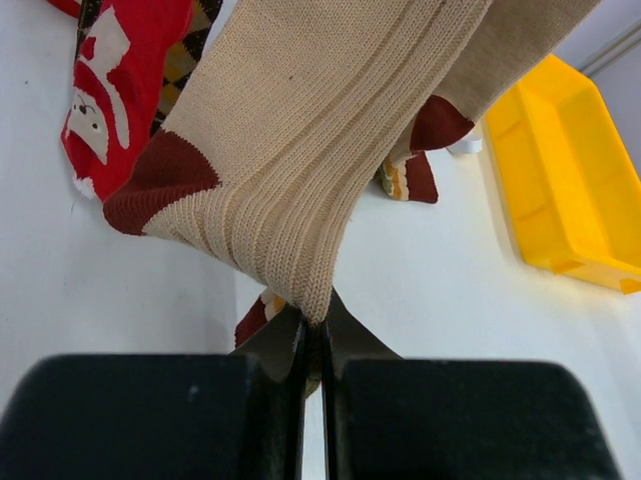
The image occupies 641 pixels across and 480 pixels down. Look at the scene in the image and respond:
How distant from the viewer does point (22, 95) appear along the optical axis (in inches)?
9.68

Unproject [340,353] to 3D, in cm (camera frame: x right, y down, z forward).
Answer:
(0.4, 2.3, 8.0)

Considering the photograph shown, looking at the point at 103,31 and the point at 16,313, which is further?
the point at 16,313

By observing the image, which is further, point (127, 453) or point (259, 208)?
point (259, 208)

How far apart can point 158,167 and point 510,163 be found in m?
0.458

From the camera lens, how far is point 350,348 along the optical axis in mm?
84

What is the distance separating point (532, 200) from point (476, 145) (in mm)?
88

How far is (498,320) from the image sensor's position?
380mm

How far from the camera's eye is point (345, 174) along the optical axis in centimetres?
11.3

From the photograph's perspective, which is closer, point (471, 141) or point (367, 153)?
point (367, 153)

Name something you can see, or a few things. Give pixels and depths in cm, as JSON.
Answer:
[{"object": "red sock", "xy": [125, 81], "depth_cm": 18.4}, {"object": "tan sock", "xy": [301, 150], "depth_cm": 11.6}]

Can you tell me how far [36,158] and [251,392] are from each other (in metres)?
0.267

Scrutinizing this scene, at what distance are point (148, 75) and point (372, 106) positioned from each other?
11.8 centimetres

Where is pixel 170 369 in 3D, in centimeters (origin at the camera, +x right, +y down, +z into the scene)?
(-1.3, 1.1, 3.3)

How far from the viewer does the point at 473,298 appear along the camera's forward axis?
1.231ft

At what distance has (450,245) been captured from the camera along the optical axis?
0.391 m

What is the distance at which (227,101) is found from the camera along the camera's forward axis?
126mm

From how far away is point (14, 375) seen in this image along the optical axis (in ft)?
0.619
